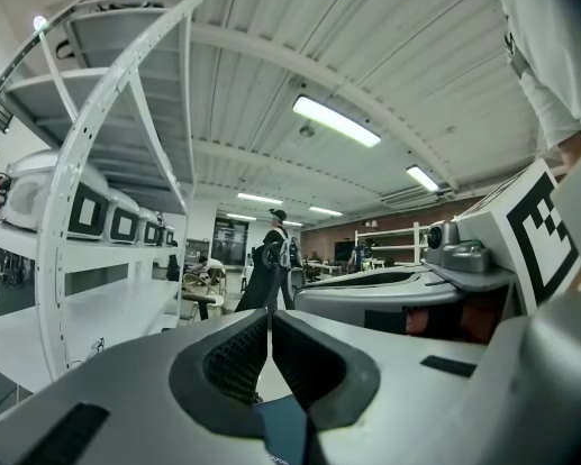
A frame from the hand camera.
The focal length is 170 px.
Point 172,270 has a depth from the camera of 2.93 meters.
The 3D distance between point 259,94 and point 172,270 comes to 3.45 meters.
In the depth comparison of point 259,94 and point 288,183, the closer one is point 259,94.
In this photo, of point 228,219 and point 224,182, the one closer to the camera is point 224,182.
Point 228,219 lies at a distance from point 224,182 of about 1.24 meters.
